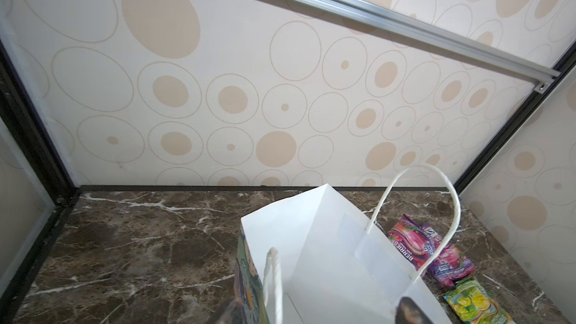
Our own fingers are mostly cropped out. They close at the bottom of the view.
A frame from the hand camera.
gripper advance to level with the bag at pixel (x=335, y=236) (metres) = 0.165
lateral correction for the bag at pixel (x=335, y=236) = right
